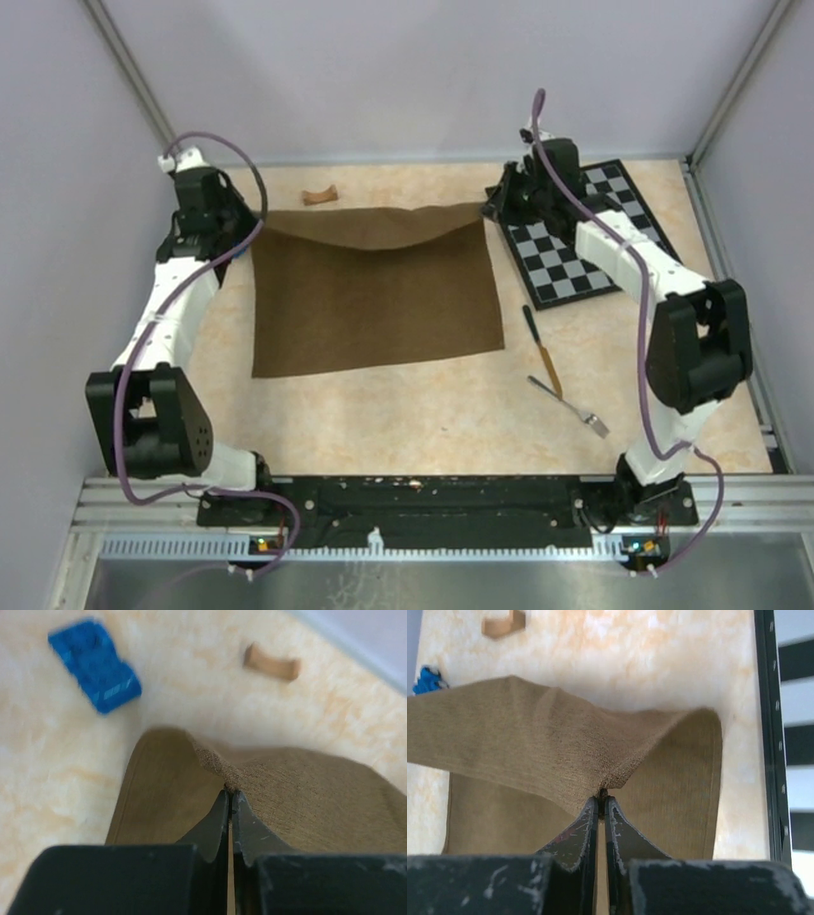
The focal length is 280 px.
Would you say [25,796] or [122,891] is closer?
[122,891]

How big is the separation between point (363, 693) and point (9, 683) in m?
0.484

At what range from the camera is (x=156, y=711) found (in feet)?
1.102

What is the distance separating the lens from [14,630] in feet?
0.991

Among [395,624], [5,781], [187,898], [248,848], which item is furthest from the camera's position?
[395,624]

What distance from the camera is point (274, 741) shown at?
378 mm

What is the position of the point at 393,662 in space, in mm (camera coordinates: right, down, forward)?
(321, -170, 429)

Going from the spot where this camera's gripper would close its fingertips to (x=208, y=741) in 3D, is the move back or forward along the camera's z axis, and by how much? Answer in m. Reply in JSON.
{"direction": "forward", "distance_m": 0.204}

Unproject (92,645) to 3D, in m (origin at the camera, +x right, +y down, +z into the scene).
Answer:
(-0.115, -0.121, 0.297)

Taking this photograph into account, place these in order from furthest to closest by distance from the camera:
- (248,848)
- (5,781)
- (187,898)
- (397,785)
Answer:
1. (397,785)
2. (5,781)
3. (248,848)
4. (187,898)

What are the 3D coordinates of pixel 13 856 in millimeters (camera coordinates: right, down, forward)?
(-184, 92, 287)

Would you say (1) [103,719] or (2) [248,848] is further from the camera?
(1) [103,719]

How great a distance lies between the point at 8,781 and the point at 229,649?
29.5 cm

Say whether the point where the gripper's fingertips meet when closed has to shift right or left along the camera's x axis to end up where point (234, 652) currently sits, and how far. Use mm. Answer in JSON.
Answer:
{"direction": "right", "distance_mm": 28}

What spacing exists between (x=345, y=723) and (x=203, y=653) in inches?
9.67

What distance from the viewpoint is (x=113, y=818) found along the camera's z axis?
312 mm

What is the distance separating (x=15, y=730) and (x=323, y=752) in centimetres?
38.4

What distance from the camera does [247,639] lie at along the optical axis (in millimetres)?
378

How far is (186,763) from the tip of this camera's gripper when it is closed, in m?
0.176

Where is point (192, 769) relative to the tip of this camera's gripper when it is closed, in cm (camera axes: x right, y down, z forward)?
(-2.8, -1.2, 16.9)

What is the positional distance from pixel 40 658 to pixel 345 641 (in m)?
0.429

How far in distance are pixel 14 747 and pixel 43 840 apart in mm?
98

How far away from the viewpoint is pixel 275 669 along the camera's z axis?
14.77 inches

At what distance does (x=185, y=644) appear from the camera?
13.87 inches

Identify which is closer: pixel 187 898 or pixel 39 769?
pixel 187 898

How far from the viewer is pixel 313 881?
30 millimetres

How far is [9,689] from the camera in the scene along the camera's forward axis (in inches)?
11.69
